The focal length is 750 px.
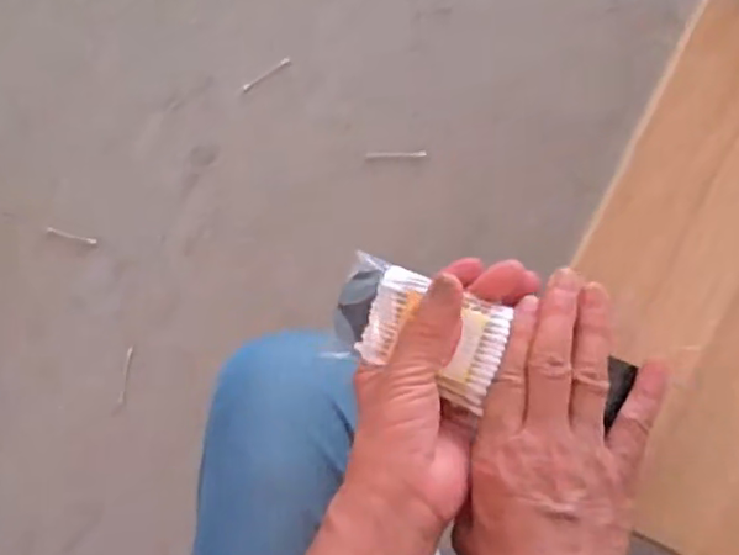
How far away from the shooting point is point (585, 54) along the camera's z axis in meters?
0.985

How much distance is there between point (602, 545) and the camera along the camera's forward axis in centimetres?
37.4

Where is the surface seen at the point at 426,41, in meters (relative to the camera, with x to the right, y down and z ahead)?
(0.060, -0.292, 0.985)

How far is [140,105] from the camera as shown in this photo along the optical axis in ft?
3.161

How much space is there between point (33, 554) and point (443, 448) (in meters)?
0.702

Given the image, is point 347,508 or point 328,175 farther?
point 328,175

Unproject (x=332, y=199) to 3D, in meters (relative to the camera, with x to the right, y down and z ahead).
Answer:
(-0.056, -0.099, 0.982)

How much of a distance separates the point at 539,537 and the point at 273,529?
0.486ft

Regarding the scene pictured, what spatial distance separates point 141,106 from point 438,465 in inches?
29.19

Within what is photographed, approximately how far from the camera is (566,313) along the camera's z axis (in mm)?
419

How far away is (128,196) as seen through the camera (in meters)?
0.946

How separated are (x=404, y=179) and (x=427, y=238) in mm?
80

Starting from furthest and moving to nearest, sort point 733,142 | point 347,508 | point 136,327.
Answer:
point 136,327, point 733,142, point 347,508

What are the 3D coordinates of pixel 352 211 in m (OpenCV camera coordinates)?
(-0.030, -0.082, 0.981)

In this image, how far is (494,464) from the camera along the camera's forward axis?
0.388 meters

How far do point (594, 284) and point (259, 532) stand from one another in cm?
22.9

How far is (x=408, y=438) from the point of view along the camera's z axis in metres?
0.377

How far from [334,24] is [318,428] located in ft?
2.268

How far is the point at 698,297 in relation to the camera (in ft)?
1.440

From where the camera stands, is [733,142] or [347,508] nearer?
[347,508]

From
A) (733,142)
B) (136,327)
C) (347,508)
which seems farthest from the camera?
(136,327)

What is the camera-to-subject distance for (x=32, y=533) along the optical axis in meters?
0.865
